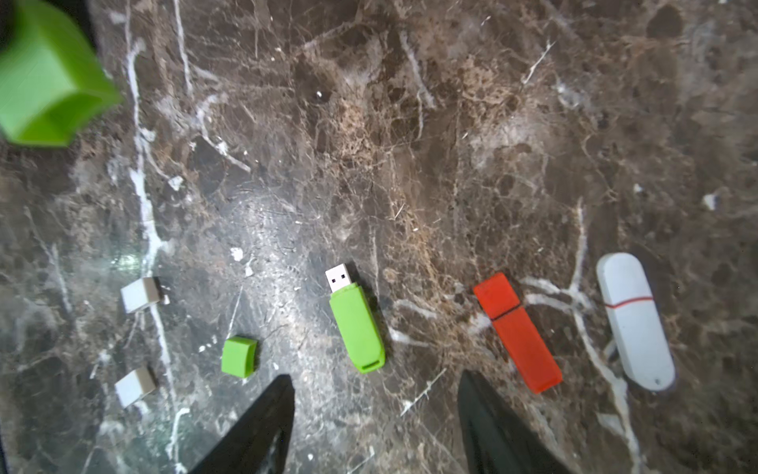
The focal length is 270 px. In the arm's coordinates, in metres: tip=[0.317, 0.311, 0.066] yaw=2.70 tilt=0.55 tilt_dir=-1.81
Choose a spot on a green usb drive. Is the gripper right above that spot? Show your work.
Green usb drive: at (356, 324)
Spot straight below the gripper: (392, 340)
Error right in the image ~ -0.019 m
Error up in the image ~ 0.009 m
Image right, in the arm's axes = (cos(yaw), sin(yaw)) = (cos(2.70), sin(2.70)) = (-0.904, 0.427)
Image up, in the arm's axes = (-sin(yaw), cos(yaw)) = (-0.427, -0.904)
Move = error right * image right + error up * image up = -0.019 * (-0.904, 0.427) + 0.009 * (-0.427, -0.904) = (0.013, -0.016) m
Goal = tip + move = (0.317, 0.311) + (0.013, -0.016) = (0.330, 0.295) m
Distance to move = sqrt(0.013**2 + (-0.016)**2) = 0.021 m
Lined up (within 0.02 m)? 0.021 >= 0.02, so no
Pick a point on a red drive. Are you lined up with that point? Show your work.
Red drive: at (530, 354)
Spot straight below the gripper: (392, 340)
Error right in the image ~ 0.069 m
Error up in the image ~ -0.002 m
Image right, in the arm's axes = (cos(yaw), sin(yaw)) = (cos(2.70), sin(2.70)) = (-0.904, 0.427)
Image up, in the arm's axes = (-sin(yaw), cos(yaw)) = (-0.427, -0.904)
Move = error right * image right + error up * image up = 0.069 * (-0.904, 0.427) + (-0.002) * (-0.427, -0.904) = (-0.062, 0.031) m
Goal = tip + move = (0.317, 0.311) + (-0.062, 0.031) = (0.255, 0.342) m
Distance to move = sqrt((-0.062)**2 + 0.031**2) = 0.069 m
Lined up (within 0.02 m)? 0.069 >= 0.02, so no
